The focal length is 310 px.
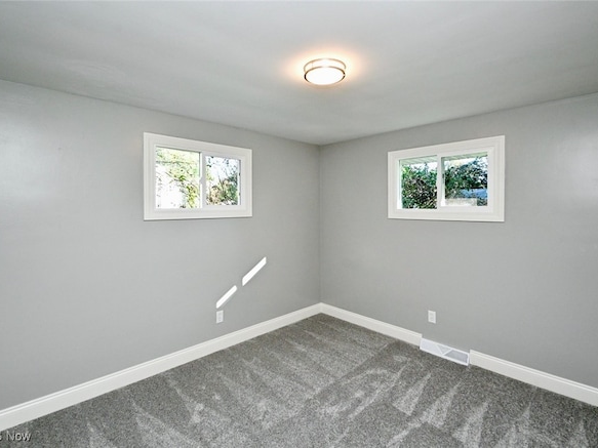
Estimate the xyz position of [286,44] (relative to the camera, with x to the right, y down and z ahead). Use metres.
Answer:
(-0.07, -0.98, 1.68)

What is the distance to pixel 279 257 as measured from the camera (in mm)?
3946

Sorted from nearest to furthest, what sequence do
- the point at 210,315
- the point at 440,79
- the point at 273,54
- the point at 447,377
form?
the point at 273,54 → the point at 440,79 → the point at 447,377 → the point at 210,315

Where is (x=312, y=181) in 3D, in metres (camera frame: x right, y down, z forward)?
(0.19, -0.58, 4.30)

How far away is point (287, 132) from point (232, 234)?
52.9 inches

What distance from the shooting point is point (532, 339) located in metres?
2.67

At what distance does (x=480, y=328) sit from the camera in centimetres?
298

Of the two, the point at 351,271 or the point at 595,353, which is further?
the point at 351,271

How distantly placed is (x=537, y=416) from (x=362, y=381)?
1.27 m

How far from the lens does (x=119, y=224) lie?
2652 mm

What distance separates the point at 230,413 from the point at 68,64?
8.48 ft

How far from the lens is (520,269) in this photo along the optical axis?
2725mm

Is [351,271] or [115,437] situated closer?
[115,437]

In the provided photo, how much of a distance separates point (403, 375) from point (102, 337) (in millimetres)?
2622

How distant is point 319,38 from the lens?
1.62 metres

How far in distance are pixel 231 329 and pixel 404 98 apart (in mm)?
2876

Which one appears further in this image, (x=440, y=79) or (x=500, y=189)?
(x=500, y=189)

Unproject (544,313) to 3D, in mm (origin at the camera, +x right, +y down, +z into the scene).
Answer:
(2084, 758, 2613)

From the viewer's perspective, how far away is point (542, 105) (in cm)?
256

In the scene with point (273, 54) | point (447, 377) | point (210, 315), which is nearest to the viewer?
point (273, 54)

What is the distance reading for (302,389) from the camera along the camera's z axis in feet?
8.54

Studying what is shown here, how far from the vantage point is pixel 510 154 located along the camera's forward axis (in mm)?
2737

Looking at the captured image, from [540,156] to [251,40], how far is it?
8.19ft
